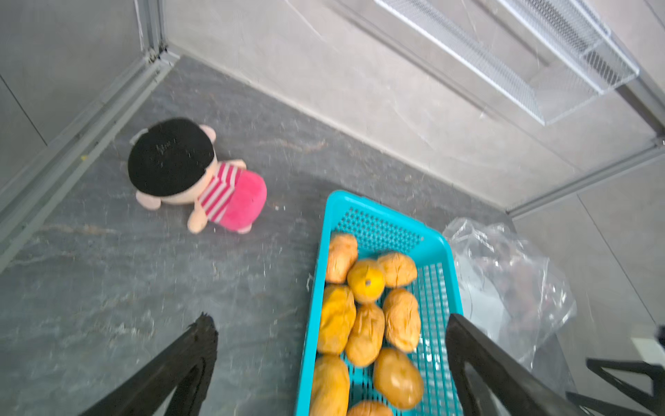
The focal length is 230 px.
**Along the approach axis only, how far from the fingertips to the pink plush doll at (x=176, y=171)? Tell me briefly.**
23.8 cm along the approach axis.

**Depth of the teal basket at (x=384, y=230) from the viewer? Tell me briefly.**
Approximately 43.4 cm.

**Left/right offset of the pink plush doll with respect to the end effector? Tell me briefly.**
Just about 21.3 cm left.

**how far left or right do the fingers have to go to be in line with the teal basket
Tell me briefly.**
Estimate: 9.8 cm right.

